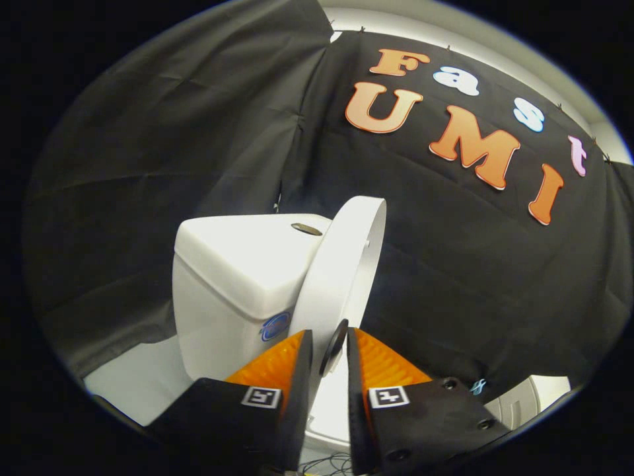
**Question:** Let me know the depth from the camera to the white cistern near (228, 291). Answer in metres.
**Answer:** 0.152

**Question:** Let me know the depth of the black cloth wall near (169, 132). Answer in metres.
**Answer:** 0.597

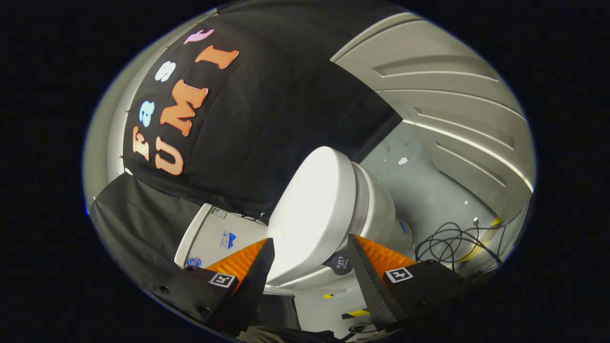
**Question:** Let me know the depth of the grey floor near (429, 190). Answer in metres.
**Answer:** 0.494

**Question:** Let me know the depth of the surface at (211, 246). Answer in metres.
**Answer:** 0.427

